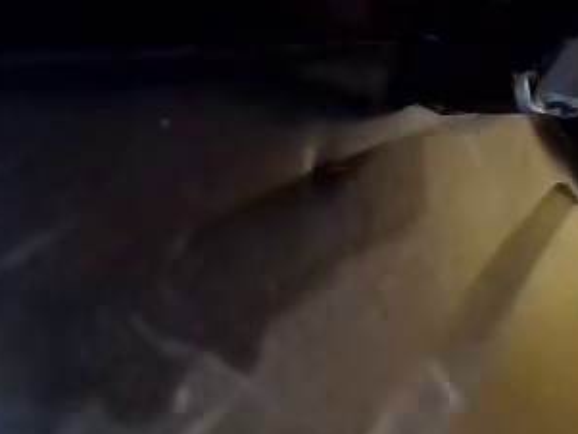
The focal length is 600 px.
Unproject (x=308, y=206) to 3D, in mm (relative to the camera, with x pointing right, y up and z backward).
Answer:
(4, 2, -121)

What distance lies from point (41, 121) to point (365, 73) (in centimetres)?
6.8

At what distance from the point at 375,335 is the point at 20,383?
0.07 m

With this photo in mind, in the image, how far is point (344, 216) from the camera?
5.03 inches

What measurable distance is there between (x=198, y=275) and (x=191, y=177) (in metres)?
0.02

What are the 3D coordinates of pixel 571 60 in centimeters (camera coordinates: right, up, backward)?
(4.1, 2.3, -9.4)

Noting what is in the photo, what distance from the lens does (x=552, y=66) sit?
95 mm

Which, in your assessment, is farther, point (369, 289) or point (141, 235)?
point (369, 289)

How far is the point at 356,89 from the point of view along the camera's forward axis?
0.412 feet

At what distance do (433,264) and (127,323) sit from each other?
0.08 meters

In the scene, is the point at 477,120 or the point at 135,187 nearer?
the point at 135,187

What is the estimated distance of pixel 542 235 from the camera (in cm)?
12.9

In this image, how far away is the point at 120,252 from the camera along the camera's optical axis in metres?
0.09

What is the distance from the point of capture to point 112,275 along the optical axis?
90 mm

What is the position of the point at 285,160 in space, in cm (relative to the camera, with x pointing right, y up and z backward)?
(-0.1, 1.1, -11.7)

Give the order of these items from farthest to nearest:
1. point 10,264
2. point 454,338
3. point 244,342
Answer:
point 454,338 → point 244,342 → point 10,264

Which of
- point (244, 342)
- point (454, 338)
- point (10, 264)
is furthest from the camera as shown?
point (454, 338)

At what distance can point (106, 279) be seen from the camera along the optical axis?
0.09 metres

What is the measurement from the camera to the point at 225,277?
0.10 metres

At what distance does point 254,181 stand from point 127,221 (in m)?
0.03

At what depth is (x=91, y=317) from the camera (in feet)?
0.28

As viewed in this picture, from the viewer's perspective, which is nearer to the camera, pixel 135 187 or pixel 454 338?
pixel 135 187
